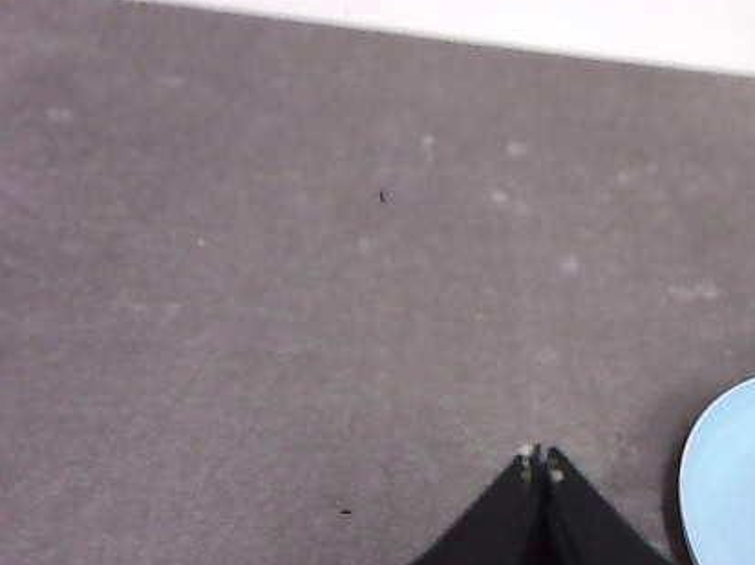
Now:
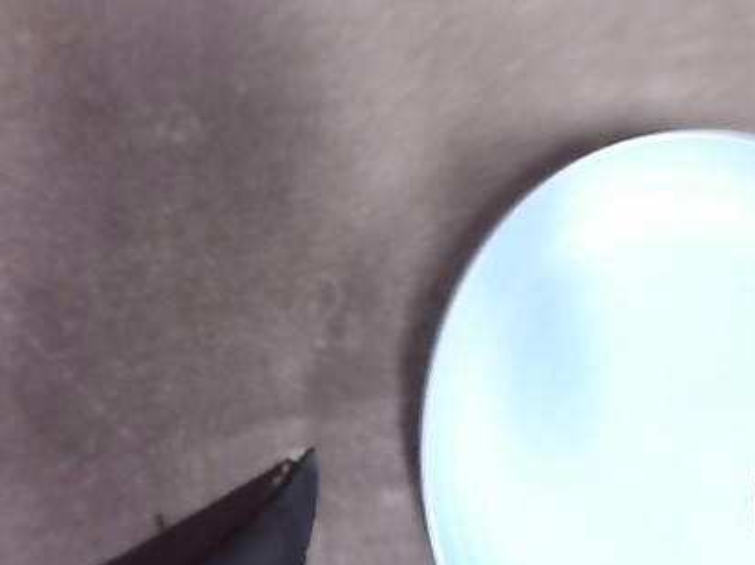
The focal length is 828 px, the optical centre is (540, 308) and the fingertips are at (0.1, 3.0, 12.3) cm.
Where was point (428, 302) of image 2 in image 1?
[678, 443]
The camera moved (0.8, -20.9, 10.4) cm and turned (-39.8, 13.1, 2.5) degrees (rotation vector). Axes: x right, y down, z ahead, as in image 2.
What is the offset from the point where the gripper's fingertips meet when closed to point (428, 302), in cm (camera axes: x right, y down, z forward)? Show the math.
Same point in image 1: (678, 443)
Lens distortion: small
Without the rotation = (678, 443) rotated by (39.8, -13.1, -2.5) degrees = (477, -184)
Shift in y = -184 − 302 = -486 px
Pixels from centre = -184 − 308 = -492 px
Depth = (focal length × move down − pixels from centre × move ahead) ÷ shift = (828 × (-20.9) − (-492) × 10.4) ÷ (-486) = (-17305.2 − (-5116.8)) ÷ (-486) = -12188.4 ÷ (-486) = 25.1 cm
Right of the camera = (x − centre x) × depth ÷ focal length = (428 − 540) × 25.1 ÷ 828 = -3.4 cm
Down from the camera = (y − centre y) × depth ÷ focal length = (302 − 308) × 25.1 ÷ 828 = -0.2 cm
From the fingertips = (right, down, depth) − fingertips = (-3.4, -0.2, 25.1) − (0.1, 3.0, 12.3) = (-3.5, -3.2, 12.8) cm
Between the fingers? no
